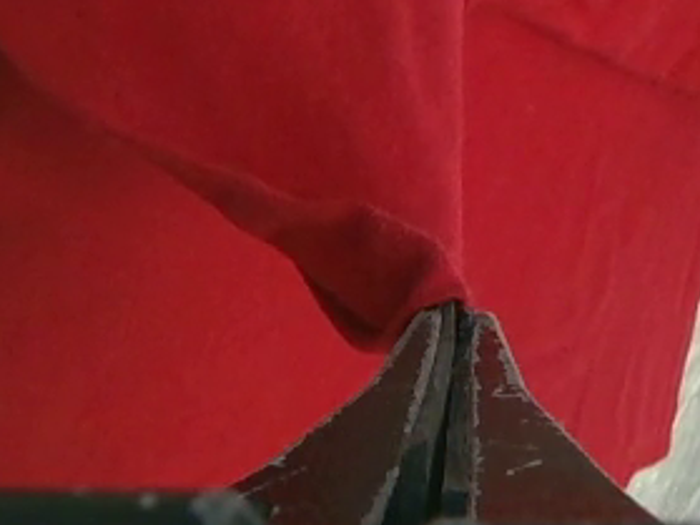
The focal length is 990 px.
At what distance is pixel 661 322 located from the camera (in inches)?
24.80

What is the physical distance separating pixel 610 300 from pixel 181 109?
377mm

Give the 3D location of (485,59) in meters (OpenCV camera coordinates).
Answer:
(0.055, -0.082, 0.390)

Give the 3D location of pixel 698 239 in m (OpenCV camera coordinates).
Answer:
(0.234, -0.015, 0.637)

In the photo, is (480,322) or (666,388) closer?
(480,322)

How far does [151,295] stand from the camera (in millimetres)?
299

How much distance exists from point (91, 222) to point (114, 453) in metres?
0.08

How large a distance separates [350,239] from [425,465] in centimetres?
8.7

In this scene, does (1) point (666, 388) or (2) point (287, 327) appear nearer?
(2) point (287, 327)

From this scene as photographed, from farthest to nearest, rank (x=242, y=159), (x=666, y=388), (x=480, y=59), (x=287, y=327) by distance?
(x=666, y=388), (x=480, y=59), (x=287, y=327), (x=242, y=159)

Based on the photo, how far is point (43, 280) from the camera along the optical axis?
27.1 centimetres

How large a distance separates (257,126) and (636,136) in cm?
34.3

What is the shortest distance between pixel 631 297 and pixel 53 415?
38.1 centimetres

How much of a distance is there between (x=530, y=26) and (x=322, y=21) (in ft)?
0.60

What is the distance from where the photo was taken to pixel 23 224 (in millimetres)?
261

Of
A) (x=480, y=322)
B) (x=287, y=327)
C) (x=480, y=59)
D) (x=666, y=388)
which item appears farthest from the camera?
(x=666, y=388)

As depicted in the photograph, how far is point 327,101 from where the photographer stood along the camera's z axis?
0.766 ft

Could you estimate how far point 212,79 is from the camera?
234 millimetres

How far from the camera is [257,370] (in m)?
0.35

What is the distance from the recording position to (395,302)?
0.16m

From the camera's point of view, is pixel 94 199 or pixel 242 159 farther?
pixel 94 199

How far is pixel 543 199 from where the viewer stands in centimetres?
46.1

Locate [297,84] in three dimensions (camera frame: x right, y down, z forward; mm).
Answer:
(-12, -42, 235)
